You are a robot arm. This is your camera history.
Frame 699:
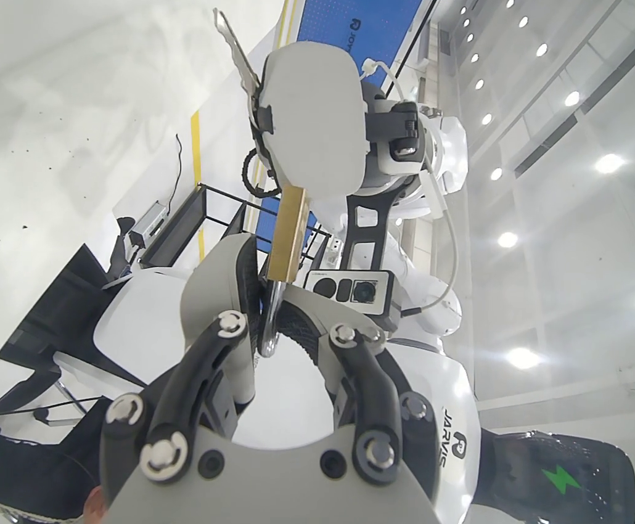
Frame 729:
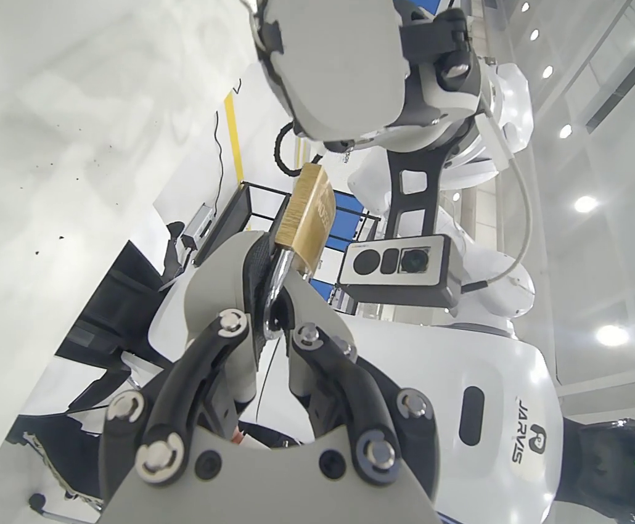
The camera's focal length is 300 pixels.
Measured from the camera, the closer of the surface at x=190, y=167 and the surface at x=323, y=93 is the surface at x=323, y=93.
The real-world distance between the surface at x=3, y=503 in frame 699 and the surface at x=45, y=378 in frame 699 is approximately 31 cm.
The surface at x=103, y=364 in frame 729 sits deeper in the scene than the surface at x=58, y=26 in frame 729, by 60 cm.
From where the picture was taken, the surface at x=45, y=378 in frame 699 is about 74 cm away.
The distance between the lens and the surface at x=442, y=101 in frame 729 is 16 cm.
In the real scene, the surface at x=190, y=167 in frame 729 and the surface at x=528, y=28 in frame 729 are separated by 825 cm, point to point.
